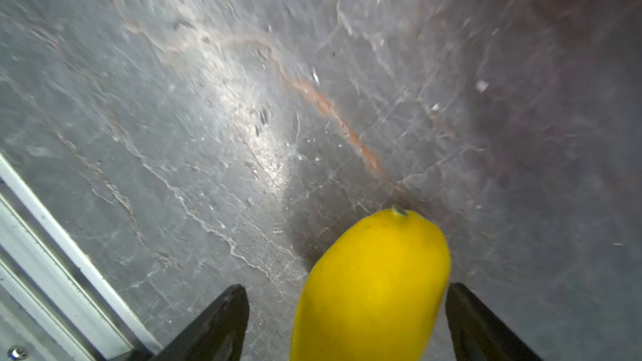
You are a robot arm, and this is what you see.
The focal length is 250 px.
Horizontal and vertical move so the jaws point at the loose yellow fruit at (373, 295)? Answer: Right by 10 mm; up by 12 mm.
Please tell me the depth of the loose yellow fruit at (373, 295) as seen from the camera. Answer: ~83 mm.
